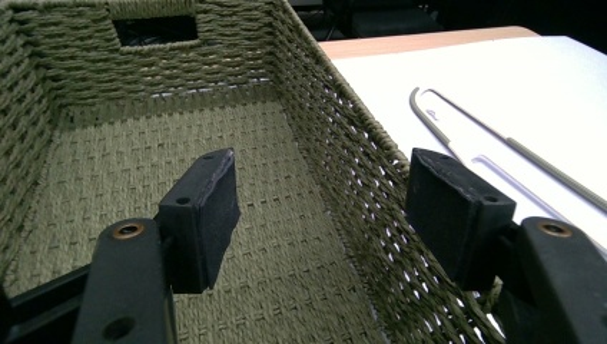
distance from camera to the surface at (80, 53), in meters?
roughly 0.315 m
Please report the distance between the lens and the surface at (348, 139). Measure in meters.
roughly 0.222 m
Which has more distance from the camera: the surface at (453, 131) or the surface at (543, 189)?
the surface at (453, 131)
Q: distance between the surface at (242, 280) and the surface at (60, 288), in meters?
roughly 0.178 m
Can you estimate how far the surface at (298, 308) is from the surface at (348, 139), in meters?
roughly 0.126 m
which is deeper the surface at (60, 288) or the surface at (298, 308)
the surface at (298, 308)
